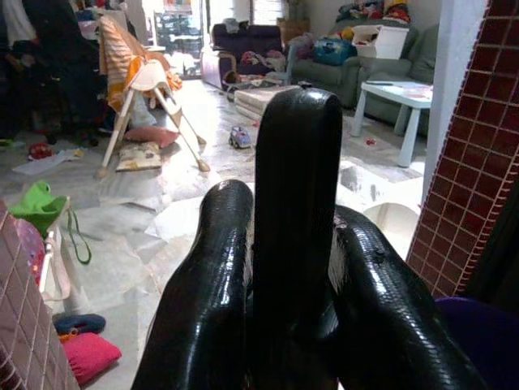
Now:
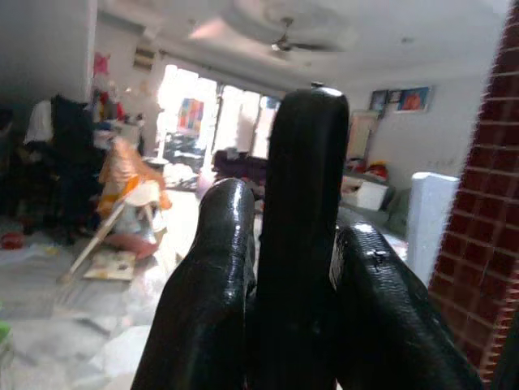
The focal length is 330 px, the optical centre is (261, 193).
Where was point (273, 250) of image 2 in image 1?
on the gripper
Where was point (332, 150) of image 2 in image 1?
on the gripper
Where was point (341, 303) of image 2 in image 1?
on the gripper
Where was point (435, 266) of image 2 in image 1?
[471, 64]
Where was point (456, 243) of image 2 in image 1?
[497, 27]
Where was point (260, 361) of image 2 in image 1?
on the gripper
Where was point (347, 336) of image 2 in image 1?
on the gripper
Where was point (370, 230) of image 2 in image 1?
on the gripper
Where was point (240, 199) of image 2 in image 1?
moved
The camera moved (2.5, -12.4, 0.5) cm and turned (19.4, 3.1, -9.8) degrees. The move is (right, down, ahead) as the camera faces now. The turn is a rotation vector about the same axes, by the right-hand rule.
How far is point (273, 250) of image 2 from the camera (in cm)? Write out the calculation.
Same point in image 1: it moves with the camera, so can't triangulate
Depth by eye ≈ 6.6 cm
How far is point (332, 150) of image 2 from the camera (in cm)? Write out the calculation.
Same point in image 1: it moves with the camera, so can't triangulate
Depth by eye ≈ 6.4 cm
